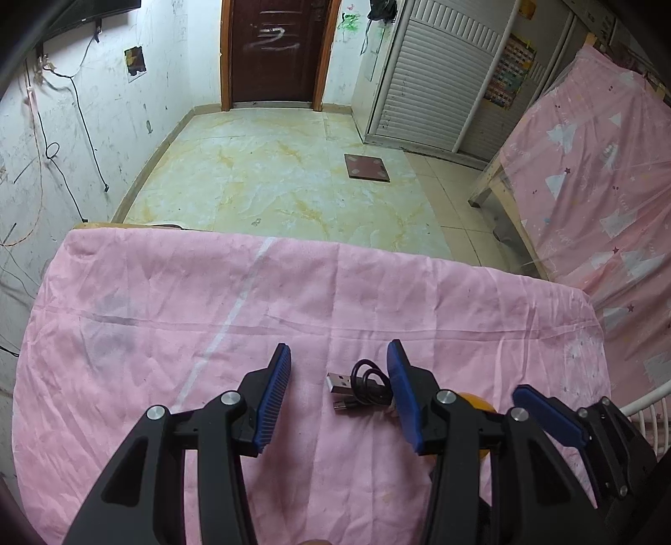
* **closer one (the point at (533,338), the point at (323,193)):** The point at (533,338)
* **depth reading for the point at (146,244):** 139 mm
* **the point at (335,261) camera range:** 157 mm
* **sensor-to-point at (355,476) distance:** 103 mm
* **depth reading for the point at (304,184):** 1337 mm
